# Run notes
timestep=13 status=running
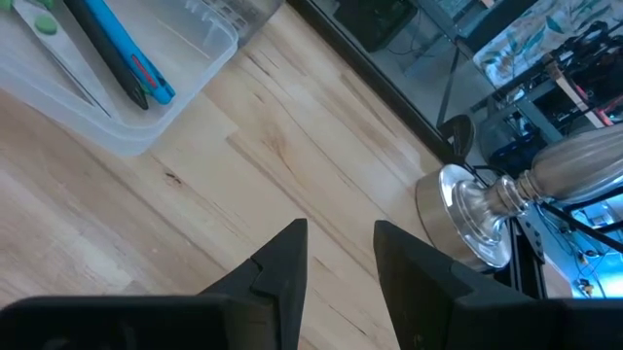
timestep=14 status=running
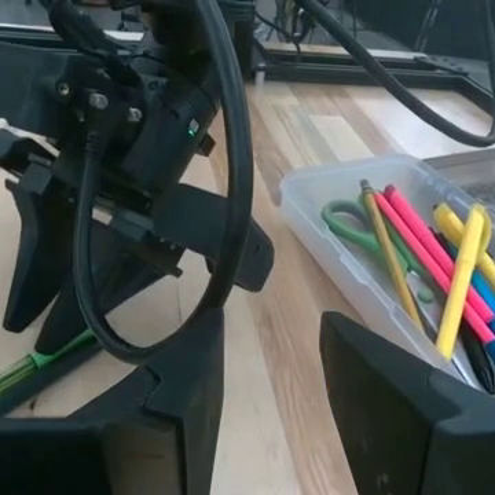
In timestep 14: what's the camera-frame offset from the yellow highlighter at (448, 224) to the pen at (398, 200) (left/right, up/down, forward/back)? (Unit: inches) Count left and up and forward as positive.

(+1.2, +0.8, +0.9)

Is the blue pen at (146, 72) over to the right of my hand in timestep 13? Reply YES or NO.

NO

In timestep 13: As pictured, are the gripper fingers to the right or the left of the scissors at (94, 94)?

right

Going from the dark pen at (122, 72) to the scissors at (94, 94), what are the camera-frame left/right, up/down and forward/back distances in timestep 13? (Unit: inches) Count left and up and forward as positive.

(+0.4, -0.7, -0.5)

